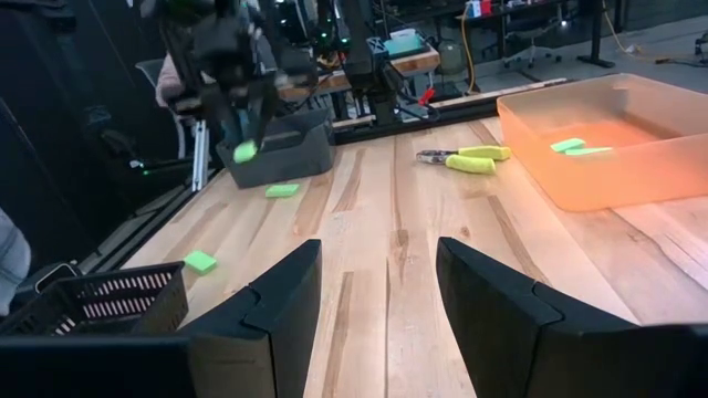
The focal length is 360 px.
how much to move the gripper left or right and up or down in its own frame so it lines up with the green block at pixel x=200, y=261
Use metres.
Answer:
Move 0.194 m to the left and 0.165 m down.
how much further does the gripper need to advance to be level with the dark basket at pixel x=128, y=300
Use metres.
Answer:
0.212 m along the approach axis.
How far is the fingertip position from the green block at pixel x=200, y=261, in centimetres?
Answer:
I'd put it at 38.1 cm.
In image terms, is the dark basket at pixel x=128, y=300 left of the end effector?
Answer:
yep
